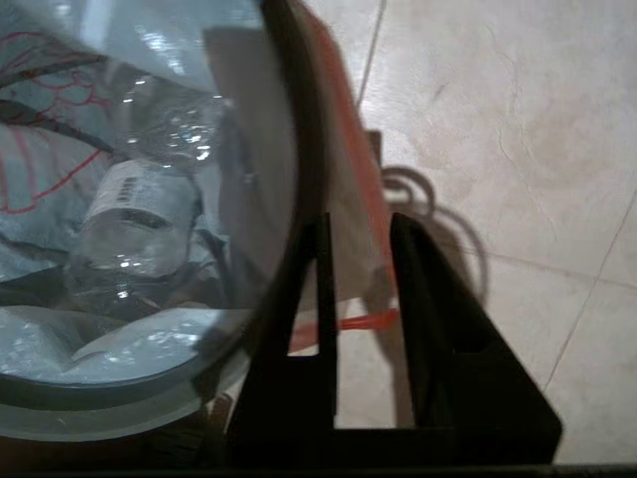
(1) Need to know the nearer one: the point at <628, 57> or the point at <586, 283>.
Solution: point at <628, 57>
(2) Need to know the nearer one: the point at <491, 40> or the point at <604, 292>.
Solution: point at <491, 40>
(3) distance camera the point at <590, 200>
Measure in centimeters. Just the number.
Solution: 43.8
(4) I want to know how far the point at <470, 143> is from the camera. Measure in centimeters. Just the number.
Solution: 42.5
